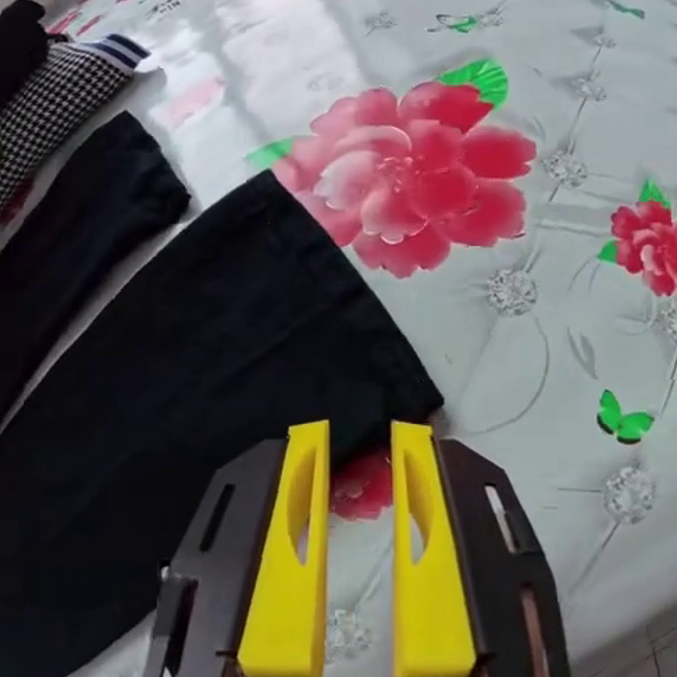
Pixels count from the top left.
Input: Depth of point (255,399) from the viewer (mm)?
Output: 232 mm
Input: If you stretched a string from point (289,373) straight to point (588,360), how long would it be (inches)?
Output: 6.8 in
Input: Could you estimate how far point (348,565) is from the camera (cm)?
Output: 19.2 cm
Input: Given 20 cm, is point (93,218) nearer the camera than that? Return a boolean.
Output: false
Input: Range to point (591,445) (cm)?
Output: 18.0 cm
